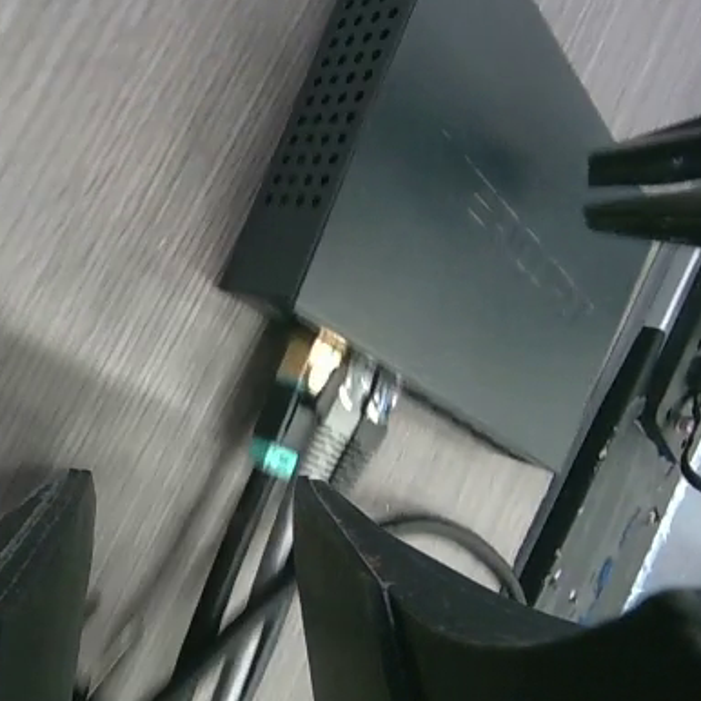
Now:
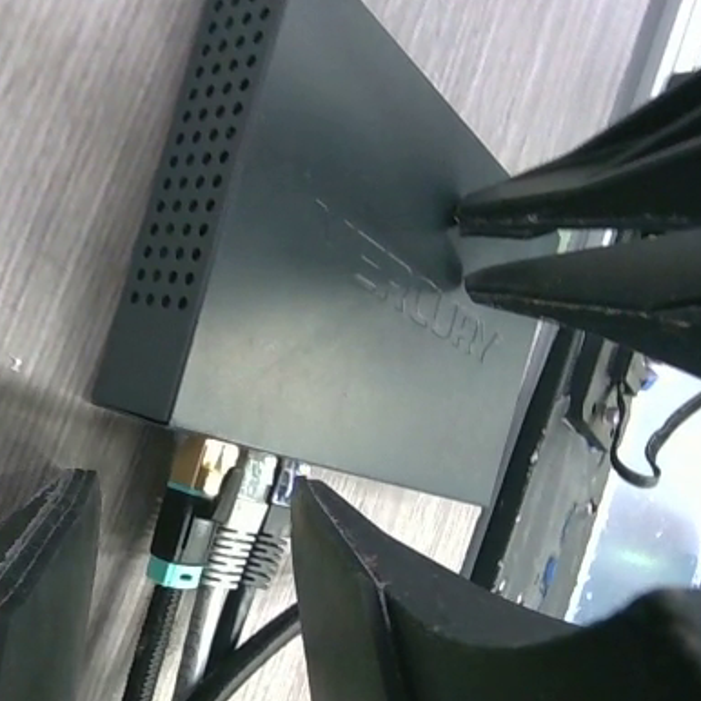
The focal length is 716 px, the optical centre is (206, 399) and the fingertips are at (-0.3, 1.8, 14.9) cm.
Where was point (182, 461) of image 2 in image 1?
[292, 357]
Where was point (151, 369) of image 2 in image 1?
[280, 261]
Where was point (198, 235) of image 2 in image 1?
[337, 142]
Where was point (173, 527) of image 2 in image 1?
[277, 412]
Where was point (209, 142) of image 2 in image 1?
[353, 64]
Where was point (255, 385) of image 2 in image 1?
[369, 293]
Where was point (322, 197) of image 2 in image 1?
[447, 128]
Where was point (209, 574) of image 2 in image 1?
[304, 464]
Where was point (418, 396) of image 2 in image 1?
[510, 344]
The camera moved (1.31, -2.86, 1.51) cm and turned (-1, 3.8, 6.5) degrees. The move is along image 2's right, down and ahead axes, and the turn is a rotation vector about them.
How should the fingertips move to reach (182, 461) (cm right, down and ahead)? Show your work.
Match in image 1: (292, 357)
Lens distortion: small
With the camera's turn undone = (292, 357) rotated by (1, -3.8, -6.5) degrees = (238, 338)
Disparity in y = 338 − 461 = -123 px
Pixels from centre = 338 − 399 = -61 px
Depth = (focal length × move down − pixels from centre × move ahead) ÷ disparity = (716 × (-2.86) − (-61) × 1.51) ÷ (-123) = (-2047.76 − (-92.11)) ÷ (-123) = -1955.65 ÷ (-123) = 15.9 cm
Right of the camera = (x − centre x) × depth ÷ focal length = (182 − 206) × 15.9 ÷ 716 = -0.5 cm
Down from the camera = (y − centre y) × depth ÷ focal length = (461 − 399) × 15.9 ÷ 716 = 1.4 cm
From the fingertips = (right, down, depth) − fingertips = (-0.5, 1.4, 15.9) − (-0.3, 1.8, 14.9) = (-0.2, -0.4, 1.0) cm
Would closing now pinch that exact spot? maybe
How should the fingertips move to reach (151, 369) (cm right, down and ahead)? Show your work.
Match in image 1: (280, 261)
Lens distortion: small
With the camera's turn undone = (280, 261) rotated by (1, -3.8, -6.5) degrees = (216, 244)
Disparity in y = 244 − 369 = -125 px
Pixels from centre = 244 − 399 = -155 px
Depth = (focal length × move down − pixels from centre × move ahead) ÷ disparity = (716 × (-2.86) − (-155) × 1.51) ÷ (-125) = (-2047.76 − (-234.05)) ÷ (-125) = -1813.71 ÷ (-125) = 14.5 cm
Right of the camera = (x − centre x) × depth ÷ focal length = (151 − 206) × 14.5 ÷ 716 = -1.1 cm
Down from the camera = (y − centre y) × depth ÷ focal length = (369 − 399) × 14.5 ÷ 716 = -0.6 cm
From the fingertips = (right, down, depth) − fingertips = (-1.1, -0.6, 14.5) − (-0.3, 1.8, 14.9) = (-0.8, -2.4, -0.4) cm
Would closing now pinch that exact spot? no
